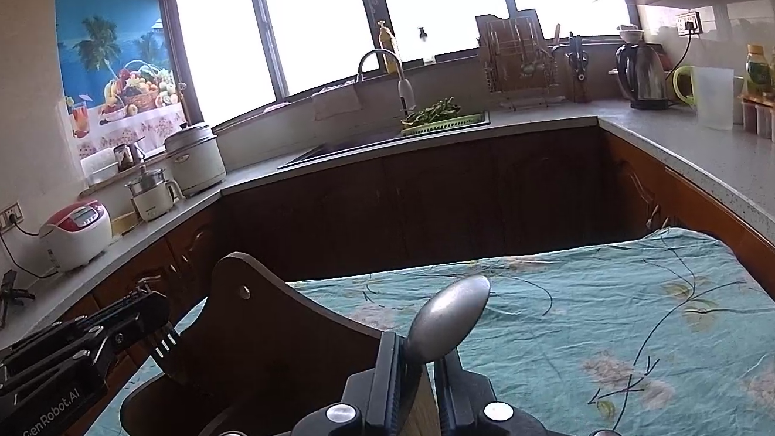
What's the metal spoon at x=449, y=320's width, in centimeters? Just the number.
1.6

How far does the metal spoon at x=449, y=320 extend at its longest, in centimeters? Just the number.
3.4

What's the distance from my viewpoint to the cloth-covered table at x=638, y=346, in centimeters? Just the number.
25.9

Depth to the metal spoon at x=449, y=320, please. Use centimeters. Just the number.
10.1

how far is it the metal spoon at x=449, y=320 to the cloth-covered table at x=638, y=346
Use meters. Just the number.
0.252

